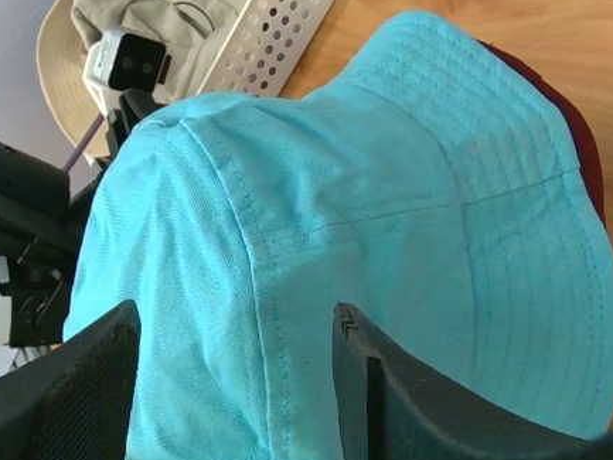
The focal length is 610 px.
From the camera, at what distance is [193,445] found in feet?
0.605

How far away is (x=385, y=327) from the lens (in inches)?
7.38

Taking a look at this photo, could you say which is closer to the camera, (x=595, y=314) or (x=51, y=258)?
(x=595, y=314)

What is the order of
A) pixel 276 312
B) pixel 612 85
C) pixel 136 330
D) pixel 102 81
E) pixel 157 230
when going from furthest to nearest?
1. pixel 102 81
2. pixel 612 85
3. pixel 157 230
4. pixel 276 312
5. pixel 136 330

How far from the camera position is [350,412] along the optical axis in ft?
0.366

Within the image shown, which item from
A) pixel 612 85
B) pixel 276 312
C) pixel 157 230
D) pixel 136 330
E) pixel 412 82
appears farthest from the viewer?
pixel 612 85

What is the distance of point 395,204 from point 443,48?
0.265 feet

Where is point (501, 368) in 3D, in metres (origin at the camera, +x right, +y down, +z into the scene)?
(0.063, 0.045, 0.202)

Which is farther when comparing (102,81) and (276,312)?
(102,81)

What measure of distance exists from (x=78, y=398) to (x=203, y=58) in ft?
1.747

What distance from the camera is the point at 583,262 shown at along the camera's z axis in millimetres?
200

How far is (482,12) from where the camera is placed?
45.0 cm

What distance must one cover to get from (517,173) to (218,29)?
0.487 m

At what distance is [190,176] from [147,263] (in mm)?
34

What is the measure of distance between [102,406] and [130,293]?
10.4cm

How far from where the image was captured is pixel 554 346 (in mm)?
201

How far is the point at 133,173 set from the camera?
211 millimetres

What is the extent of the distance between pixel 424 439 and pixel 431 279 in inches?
4.95

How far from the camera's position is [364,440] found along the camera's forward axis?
96 millimetres

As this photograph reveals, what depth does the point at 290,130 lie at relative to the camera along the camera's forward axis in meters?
0.199

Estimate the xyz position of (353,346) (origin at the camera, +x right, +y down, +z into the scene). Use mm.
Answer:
(8, 21, 113)

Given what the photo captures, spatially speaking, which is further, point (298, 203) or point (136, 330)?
point (298, 203)

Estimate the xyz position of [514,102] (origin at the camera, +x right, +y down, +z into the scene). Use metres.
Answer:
(0.072, -0.044, 0.219)
